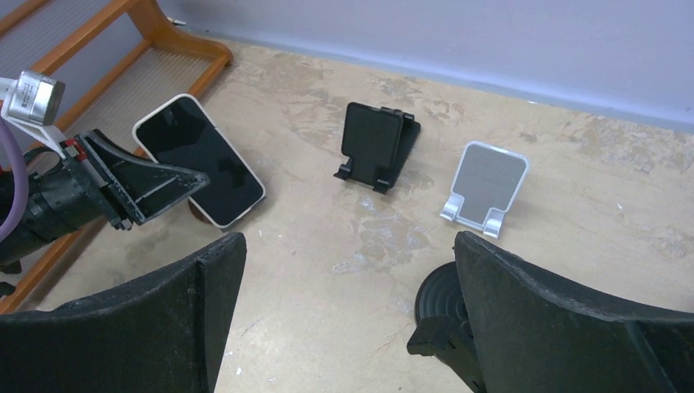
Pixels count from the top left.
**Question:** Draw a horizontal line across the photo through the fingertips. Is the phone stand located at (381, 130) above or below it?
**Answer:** above

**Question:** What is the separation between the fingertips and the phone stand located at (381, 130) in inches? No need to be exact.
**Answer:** 11 inches

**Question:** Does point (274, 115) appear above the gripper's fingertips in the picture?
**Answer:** yes

